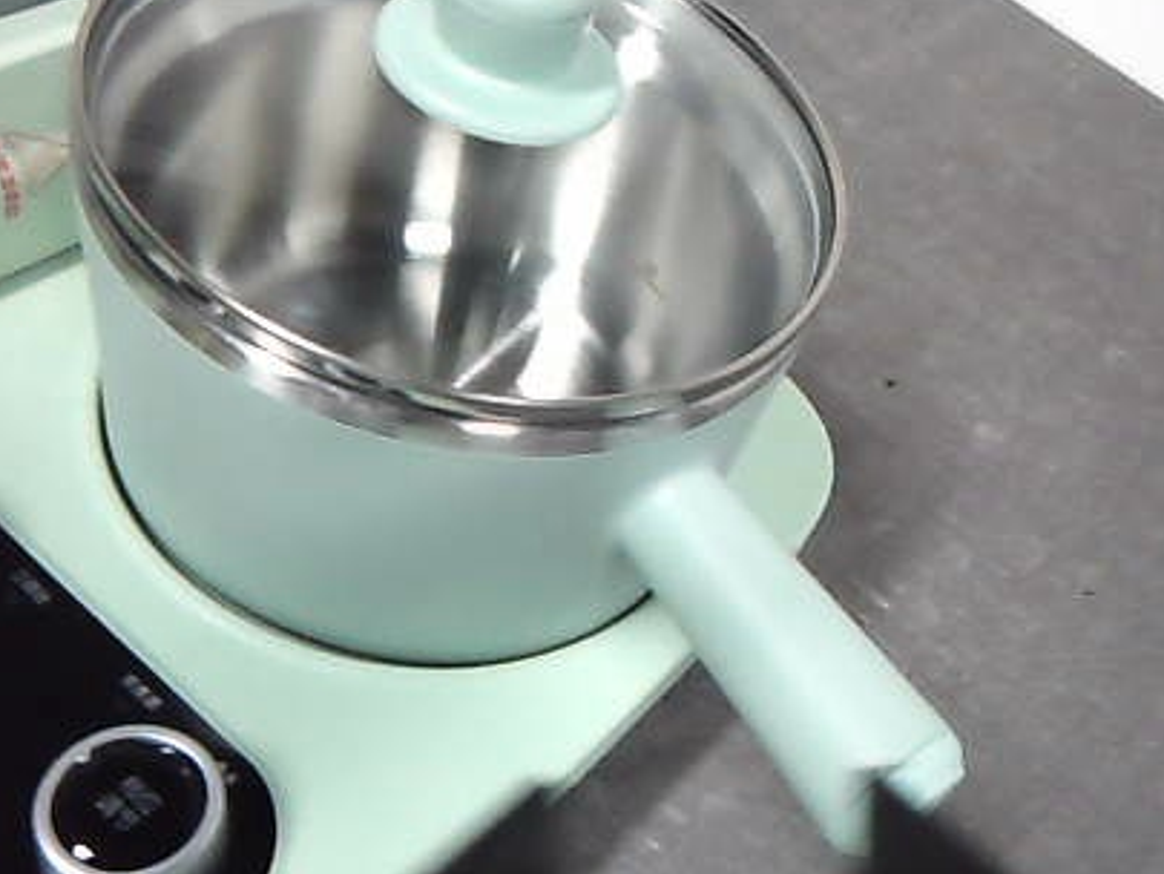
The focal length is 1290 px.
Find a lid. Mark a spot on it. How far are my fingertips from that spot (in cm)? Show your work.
Where the fingertips would meet: pixel (714, 818), depth ~ 12.3 cm
Lid: pixel (409, 274), depth ~ 29.3 cm
Ahead = object depth - fingertip depth = 29.3 - 12.3 = 17.0 cm
Right of the fingertips ~ -6.7 cm
Down from the fingertips ~ -8.2 cm
Total distance = sqrt(ahead**2 + right**2 + down**2) = sqrt(17.0**2 + (-6.7)**2 + (-8.2)**2) = 20.0 cm
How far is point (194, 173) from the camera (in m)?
0.282
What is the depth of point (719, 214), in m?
0.292
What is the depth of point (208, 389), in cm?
23.5
